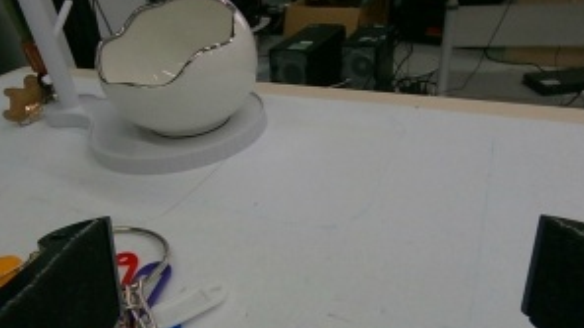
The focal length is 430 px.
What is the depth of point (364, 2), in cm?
235.4
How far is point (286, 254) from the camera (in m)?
0.26
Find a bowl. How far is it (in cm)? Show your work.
Pixel: (189, 91)
Endpoints: (106, 93), (255, 41)
Apparent size = √((255 − 106)² + (93 − 41)²) = 158 px
Real size ≈ 12.7 cm
Depth = focal length × real size ÷ apparent size = 430 × 12.7 ÷ 158 = 34.6 cm
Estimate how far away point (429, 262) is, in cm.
24.2
